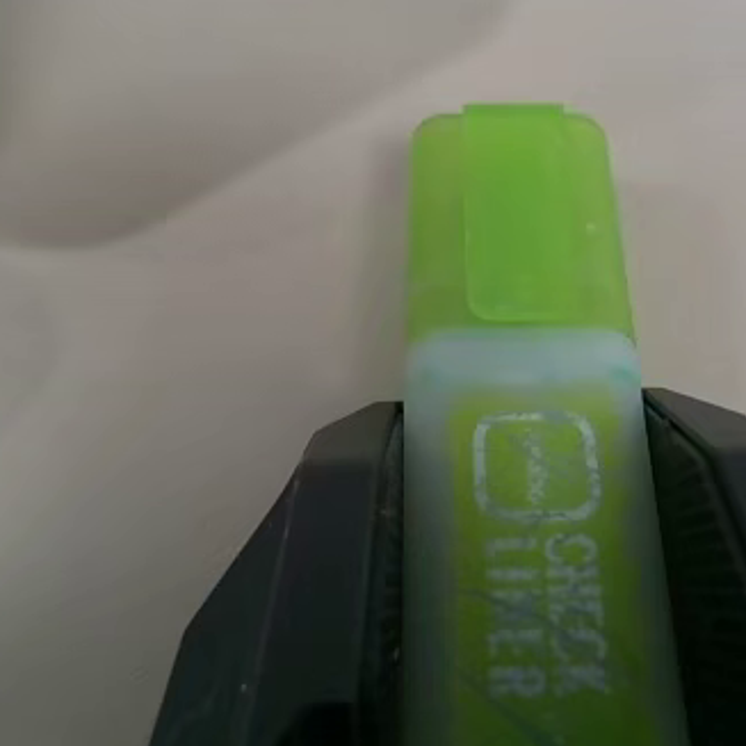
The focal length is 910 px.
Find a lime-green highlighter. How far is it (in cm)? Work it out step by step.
Position in the image: (523, 400)
Edge pixels: (407, 513), (655, 513)
Span in the image = 655 - 407 = 248 px
Actual span ≈ 2.2 cm
Depth = focal length · actual span / span in the image = 910 · 2.2 / 248 = 8.1 cm
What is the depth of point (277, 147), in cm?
12.6
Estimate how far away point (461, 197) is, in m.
0.100
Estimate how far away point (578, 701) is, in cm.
7.1
